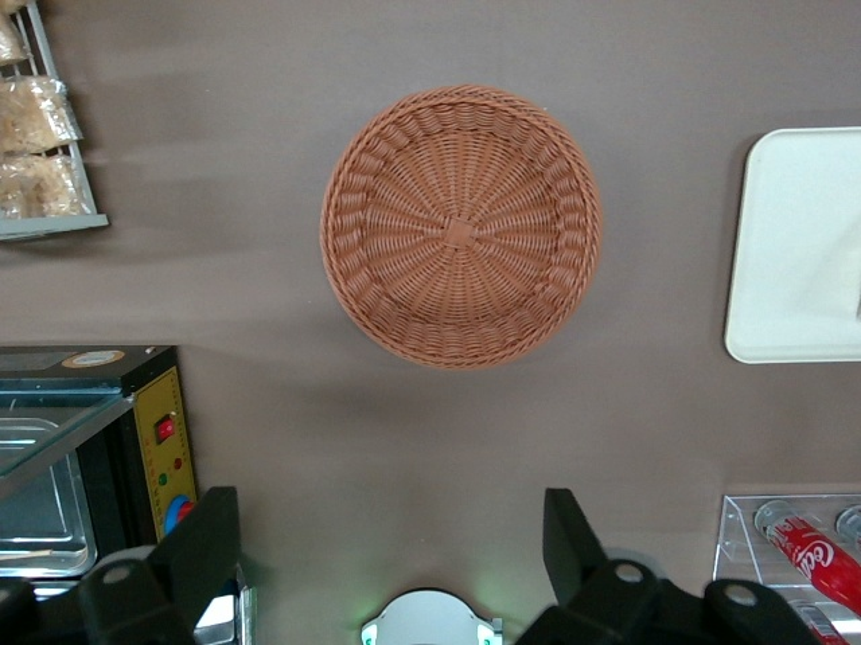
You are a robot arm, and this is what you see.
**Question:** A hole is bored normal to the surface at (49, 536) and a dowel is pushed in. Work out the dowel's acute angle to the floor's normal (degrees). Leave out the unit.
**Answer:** 7

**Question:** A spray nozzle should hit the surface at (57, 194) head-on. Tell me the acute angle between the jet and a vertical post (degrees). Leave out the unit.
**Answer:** 11

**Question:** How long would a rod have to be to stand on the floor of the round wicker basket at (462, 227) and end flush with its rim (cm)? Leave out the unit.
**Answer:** 5

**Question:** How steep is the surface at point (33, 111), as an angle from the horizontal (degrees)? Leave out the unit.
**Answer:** 7

